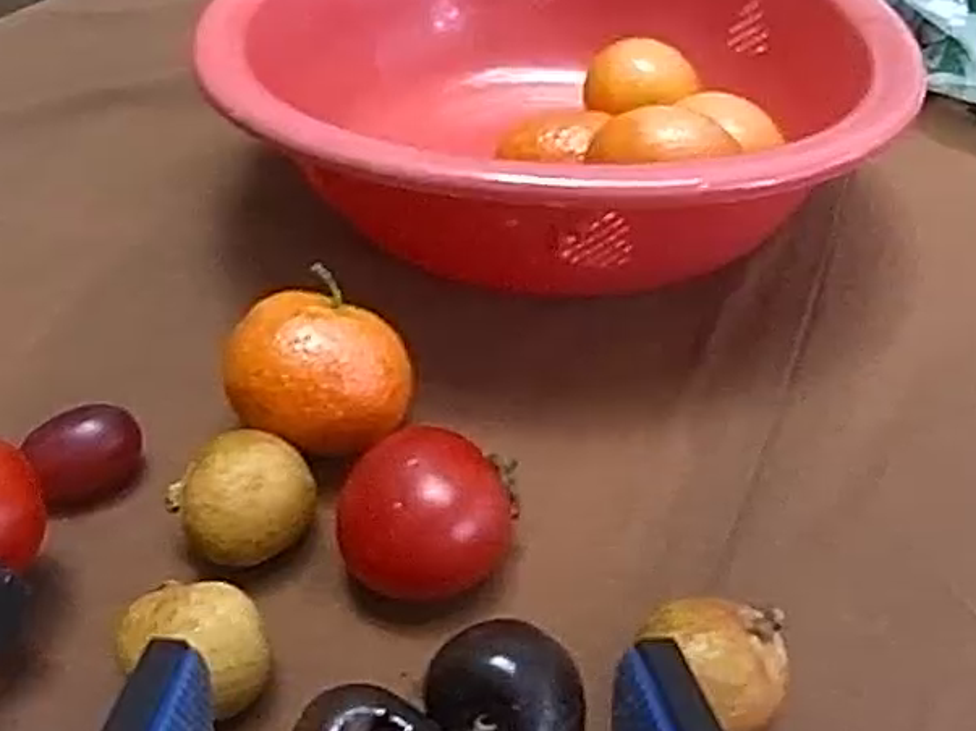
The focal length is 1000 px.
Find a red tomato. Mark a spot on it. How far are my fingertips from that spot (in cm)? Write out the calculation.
Where the fingertips would meet: pixel (415, 686), depth: about 12.9 cm
Red tomato: pixel (426, 503), depth: about 17.5 cm
Forward = object depth - fingertip depth = 17.5 - 12.9 = 4.6 cm
Right of the fingertips: about 0.2 cm
Down from the fingertips: about -2.0 cm
Straight-line distance = sqrt(forward^2 + right^2 + down^2) = sqrt(4.6^2 + 0.2^2 + (-2.0)^2) = 5.0 cm
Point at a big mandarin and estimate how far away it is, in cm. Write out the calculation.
Location: (319, 372)
Opposite edges: (268, 431), (370, 312)
Apparent span = sqrt((370 - 268)^2 + (431 - 312)^2) = 157 px
Actual span: about 3.2 cm
Depth = focal length * actual span / apparent span = 1000 * 3.2 / 157 = 20.4 cm
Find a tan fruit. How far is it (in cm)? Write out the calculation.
Location: (238, 671)
Opposite edges: (131, 601), (269, 676)
Apparent span = sqrt((269 - 131)^2 + (676 - 601)^2) = 157 px
Actual span: about 2.7 cm
Depth = focal length * actual span / apparent span = 1000 * 2.7 / 157 = 17.2 cm
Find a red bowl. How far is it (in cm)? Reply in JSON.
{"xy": [382, 50], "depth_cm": 31.2}
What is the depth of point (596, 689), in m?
0.171
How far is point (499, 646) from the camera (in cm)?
15.2
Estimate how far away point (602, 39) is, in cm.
32.3
